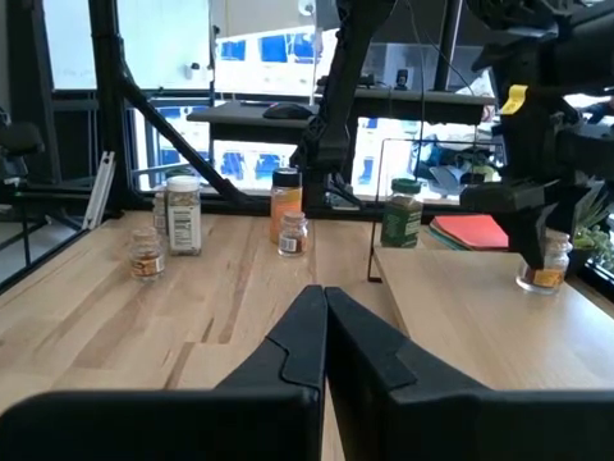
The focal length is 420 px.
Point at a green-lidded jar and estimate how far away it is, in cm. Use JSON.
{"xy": [403, 206], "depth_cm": 60.1}
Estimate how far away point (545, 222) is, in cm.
41.9
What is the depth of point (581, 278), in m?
0.560
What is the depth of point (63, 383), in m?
0.341
